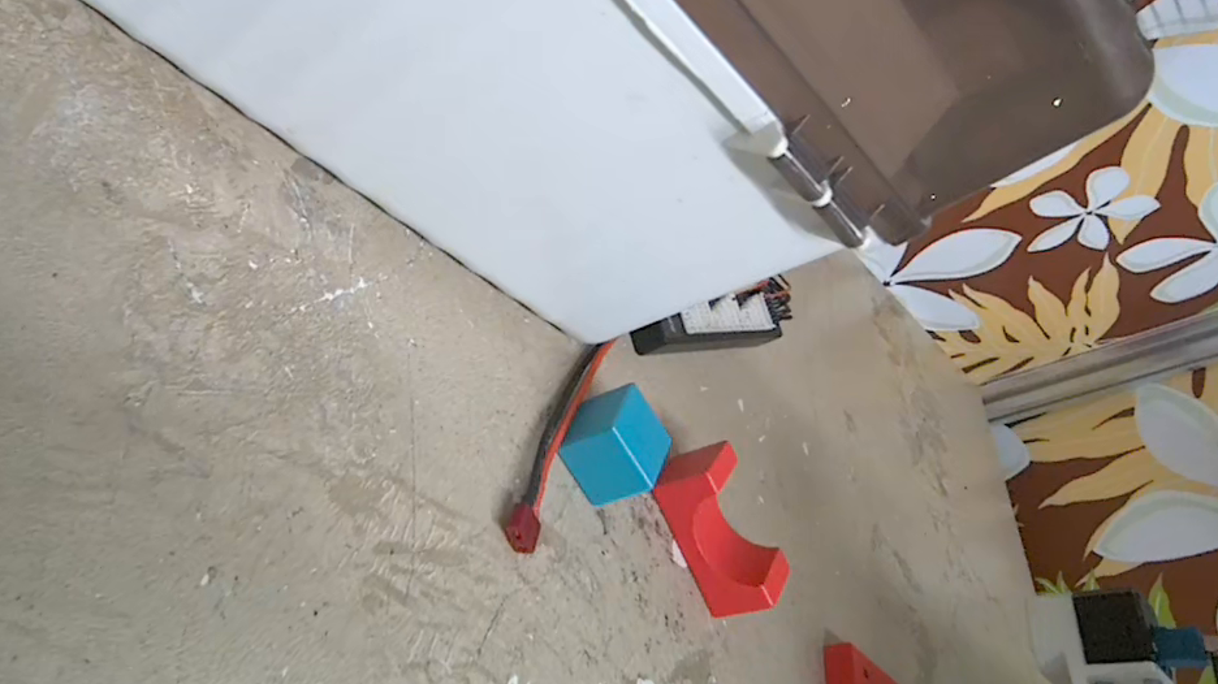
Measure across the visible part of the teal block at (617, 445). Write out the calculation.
Actual size ≈ 4.0 cm
Opposite edges: (573, 476), (658, 418)
Size in the image = √((658 − 573)² + (476 − 418)²) = 103 px
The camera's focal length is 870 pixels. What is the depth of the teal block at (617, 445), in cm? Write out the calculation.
Depth = focal length × actual size ÷ size in the image = 870 × 4.0 ÷ 103 = 33.8 cm
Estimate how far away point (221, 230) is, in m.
0.265
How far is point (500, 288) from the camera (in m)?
0.347
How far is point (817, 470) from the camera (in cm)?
52.3
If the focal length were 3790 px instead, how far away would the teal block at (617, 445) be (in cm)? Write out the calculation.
Depth = focal length × actual size ÷ size in the image = 3790 × 4.0 ÷ 103 = 147.2 cm
